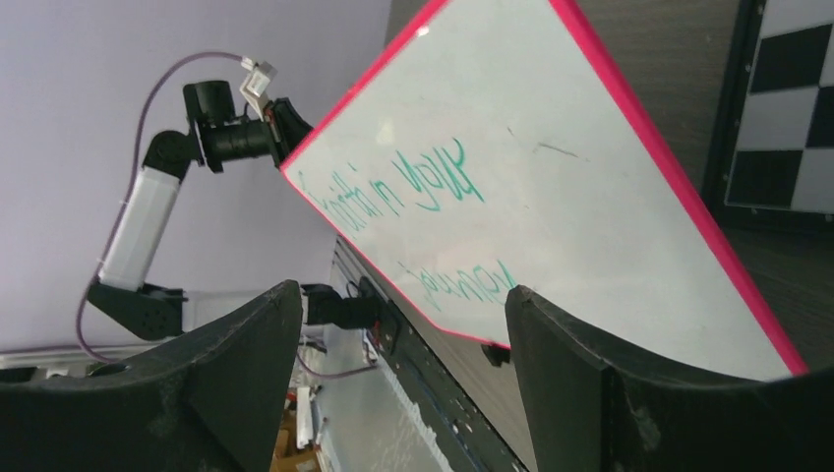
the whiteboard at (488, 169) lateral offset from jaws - right by 47 millimetres
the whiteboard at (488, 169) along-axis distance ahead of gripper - 106 millimetres
